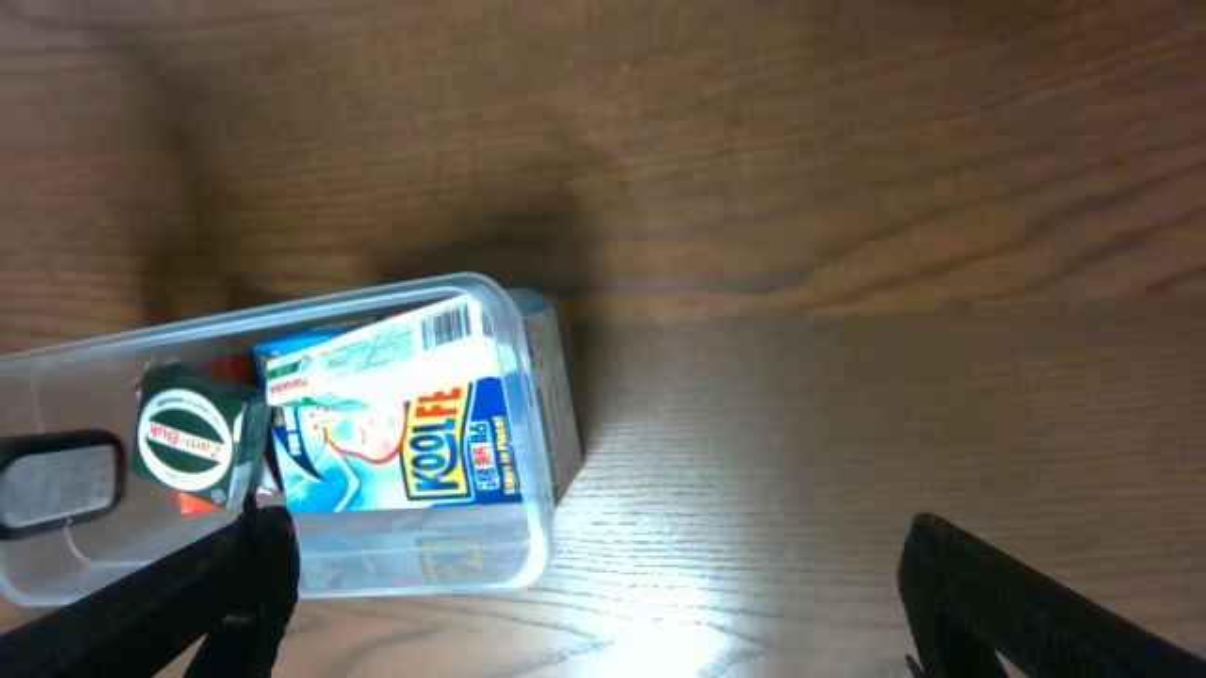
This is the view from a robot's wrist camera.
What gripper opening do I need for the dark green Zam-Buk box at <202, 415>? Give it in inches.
2.6
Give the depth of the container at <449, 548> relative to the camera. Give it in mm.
316
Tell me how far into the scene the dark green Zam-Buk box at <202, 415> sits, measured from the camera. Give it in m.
0.320
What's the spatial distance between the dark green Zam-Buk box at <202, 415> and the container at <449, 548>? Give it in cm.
14.8
